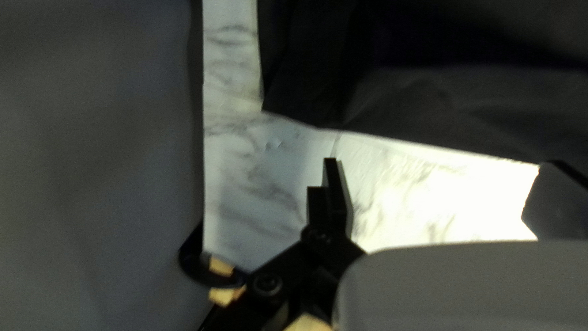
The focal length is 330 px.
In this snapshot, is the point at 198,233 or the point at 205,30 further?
the point at 198,233

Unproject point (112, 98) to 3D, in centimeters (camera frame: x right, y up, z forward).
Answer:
(-16.0, 6.6, 28.8)

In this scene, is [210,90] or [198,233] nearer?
[210,90]

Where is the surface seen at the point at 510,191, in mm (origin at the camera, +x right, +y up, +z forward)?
(198, -17, 304)

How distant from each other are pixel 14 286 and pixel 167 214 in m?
0.20

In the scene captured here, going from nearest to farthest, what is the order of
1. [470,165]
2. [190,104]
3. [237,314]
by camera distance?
[237,314] < [470,165] < [190,104]

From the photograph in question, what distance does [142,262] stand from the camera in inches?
17.64

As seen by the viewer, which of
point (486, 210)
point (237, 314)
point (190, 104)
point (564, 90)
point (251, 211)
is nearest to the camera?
point (237, 314)

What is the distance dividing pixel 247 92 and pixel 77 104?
0.496 feet

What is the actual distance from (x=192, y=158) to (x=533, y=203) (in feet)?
1.31

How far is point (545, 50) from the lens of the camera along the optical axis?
0.23 m

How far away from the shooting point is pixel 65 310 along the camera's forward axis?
336 mm

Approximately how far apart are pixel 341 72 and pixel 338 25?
0.124 ft

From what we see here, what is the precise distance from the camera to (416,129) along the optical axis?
28.8 cm

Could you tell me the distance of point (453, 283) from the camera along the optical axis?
68 mm

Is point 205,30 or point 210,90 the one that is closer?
point 205,30

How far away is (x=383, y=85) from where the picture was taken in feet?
0.91

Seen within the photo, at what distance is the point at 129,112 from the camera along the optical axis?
0.31 m

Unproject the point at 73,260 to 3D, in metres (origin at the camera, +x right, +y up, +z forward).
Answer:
(-0.215, -0.084, 0.319)

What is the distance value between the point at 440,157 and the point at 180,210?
361 mm

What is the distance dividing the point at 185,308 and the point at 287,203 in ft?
1.35

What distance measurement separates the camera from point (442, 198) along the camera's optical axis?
334 millimetres

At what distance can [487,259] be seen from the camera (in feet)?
0.24
